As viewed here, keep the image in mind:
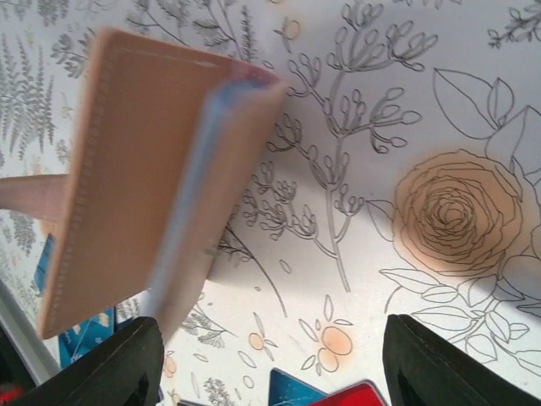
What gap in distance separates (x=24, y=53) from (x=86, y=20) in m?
0.099

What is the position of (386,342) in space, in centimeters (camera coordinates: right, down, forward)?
(3.1, 3.8, 9.8)

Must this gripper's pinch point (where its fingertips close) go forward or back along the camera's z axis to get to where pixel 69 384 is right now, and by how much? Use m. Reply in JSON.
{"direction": "back", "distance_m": 0.035}

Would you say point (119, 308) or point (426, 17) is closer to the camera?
point (426, 17)

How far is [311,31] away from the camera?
0.438ft

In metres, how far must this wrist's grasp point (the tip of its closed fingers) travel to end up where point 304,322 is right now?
0.057

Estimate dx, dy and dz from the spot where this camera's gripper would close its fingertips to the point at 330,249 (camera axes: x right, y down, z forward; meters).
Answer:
(0.021, -0.017, 0.043)

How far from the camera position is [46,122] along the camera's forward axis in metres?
0.272

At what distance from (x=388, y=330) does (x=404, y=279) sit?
1.25 inches

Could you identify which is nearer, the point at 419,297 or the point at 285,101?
the point at 419,297

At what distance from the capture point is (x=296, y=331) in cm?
15.2

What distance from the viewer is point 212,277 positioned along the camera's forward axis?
0.179 meters

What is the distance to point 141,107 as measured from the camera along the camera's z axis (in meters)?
0.102

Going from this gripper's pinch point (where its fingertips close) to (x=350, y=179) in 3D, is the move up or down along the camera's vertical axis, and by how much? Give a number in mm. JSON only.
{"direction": "up", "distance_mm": 43}

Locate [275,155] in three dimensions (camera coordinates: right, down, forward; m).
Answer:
(0.002, -0.019, 0.149)

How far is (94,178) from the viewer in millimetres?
101

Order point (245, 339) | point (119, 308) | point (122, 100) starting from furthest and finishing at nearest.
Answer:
point (119, 308)
point (245, 339)
point (122, 100)

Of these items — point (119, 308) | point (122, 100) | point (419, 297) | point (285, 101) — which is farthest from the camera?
point (119, 308)

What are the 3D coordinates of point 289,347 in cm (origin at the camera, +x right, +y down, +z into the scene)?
(0.8, 6.2, 15.5)

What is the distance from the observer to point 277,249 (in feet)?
0.503

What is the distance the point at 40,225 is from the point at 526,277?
32.8 cm

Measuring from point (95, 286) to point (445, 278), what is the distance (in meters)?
0.117

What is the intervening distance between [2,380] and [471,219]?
1.502 ft

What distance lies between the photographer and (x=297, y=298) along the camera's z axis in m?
0.150

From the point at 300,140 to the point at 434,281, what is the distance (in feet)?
0.226

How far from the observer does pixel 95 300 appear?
0.129m

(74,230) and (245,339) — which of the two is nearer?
(74,230)
